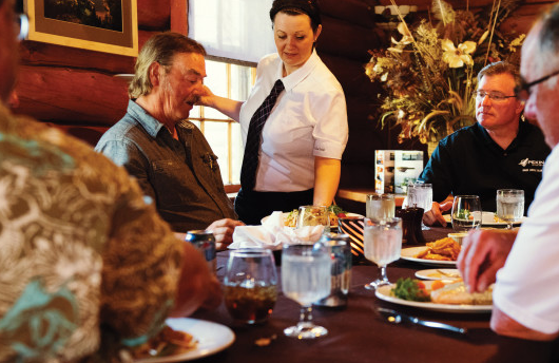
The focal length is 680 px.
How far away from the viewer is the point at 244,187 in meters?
3.65

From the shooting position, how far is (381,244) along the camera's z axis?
168 centimetres

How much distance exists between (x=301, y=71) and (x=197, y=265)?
95.0 inches

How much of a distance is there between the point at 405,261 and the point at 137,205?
52.3 inches

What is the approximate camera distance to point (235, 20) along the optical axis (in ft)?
15.0

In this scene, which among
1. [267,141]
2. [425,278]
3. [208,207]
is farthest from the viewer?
[267,141]

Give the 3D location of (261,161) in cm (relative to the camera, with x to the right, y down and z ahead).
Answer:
(-9, -10, 358)

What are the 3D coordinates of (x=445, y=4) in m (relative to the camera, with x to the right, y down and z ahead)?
(1.14, -1.21, 4.64)

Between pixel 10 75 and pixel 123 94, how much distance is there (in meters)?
2.65

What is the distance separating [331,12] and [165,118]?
278cm

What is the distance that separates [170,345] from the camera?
1206 millimetres

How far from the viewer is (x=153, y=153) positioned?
272cm

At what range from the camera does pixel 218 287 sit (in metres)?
1.41

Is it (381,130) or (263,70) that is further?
(381,130)

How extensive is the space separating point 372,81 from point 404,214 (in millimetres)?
3136

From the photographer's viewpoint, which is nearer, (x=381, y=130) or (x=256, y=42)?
(x=256, y=42)

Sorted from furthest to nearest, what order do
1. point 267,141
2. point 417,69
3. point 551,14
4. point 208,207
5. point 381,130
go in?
point 381,130 > point 417,69 > point 267,141 > point 208,207 > point 551,14

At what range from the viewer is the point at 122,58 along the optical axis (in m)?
3.56

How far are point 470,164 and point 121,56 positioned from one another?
1883 mm

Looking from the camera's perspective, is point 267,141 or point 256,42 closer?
point 267,141

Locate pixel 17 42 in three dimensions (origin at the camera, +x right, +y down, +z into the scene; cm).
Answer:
(-38, -20, 102)

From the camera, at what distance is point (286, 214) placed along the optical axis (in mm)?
2493

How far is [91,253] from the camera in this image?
2.83 feet
